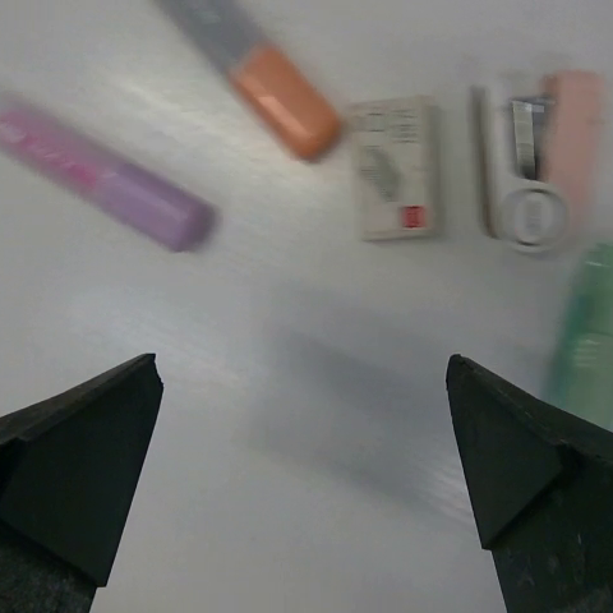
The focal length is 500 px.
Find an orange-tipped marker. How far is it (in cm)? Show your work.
Position in the image: (266, 83)
Opposite edges: (231, 86), (275, 47)
Apparent span = sqrt((275 - 231)^2 + (86 - 47)^2) = 59 px
True span ≈ 2.3 cm
Depth = focal length * true span / apparent span = 500 * 2.3 / 59 = 19.5 cm
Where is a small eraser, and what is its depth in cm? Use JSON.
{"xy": [393, 170], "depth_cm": 19.5}
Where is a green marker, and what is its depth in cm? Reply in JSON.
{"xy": [591, 326], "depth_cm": 20.3}
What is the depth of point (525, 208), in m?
0.182
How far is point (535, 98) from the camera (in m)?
0.179
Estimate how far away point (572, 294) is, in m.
0.210
